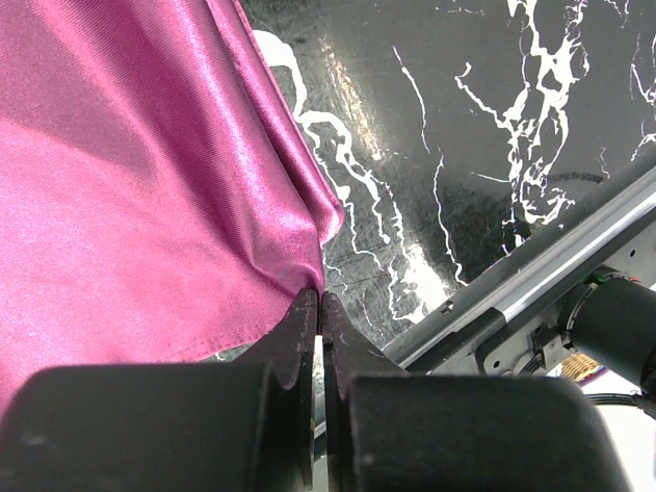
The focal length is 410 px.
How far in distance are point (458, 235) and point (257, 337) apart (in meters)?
0.130

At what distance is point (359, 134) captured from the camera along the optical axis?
0.614 feet

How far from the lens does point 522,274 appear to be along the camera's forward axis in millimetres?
299

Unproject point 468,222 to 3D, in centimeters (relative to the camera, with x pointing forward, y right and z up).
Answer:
(23.7, 8.2, 1.4)

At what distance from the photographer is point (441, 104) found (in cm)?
20.0

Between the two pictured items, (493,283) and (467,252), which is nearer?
(467,252)

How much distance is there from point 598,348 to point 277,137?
26.3cm

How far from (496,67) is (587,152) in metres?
0.103

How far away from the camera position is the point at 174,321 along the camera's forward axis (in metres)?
0.175

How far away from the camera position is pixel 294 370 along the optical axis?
0.076m

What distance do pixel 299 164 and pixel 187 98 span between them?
0.156ft

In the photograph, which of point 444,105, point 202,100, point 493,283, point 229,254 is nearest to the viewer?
point 202,100

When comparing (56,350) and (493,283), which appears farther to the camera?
(493,283)

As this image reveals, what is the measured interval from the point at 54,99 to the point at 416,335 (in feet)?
0.758

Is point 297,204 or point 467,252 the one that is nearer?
point 297,204

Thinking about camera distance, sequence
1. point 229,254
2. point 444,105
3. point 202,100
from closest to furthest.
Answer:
point 202,100 < point 229,254 < point 444,105

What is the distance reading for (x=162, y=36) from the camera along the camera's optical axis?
136 millimetres

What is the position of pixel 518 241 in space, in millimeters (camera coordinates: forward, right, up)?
(262, 123, 3)

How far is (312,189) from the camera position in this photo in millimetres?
168

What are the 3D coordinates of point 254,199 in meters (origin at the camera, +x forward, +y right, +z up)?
(0.158, -0.029, 0.018)

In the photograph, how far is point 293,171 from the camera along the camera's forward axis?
6.43 inches

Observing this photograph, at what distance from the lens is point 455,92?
0.201 meters

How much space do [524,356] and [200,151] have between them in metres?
0.266
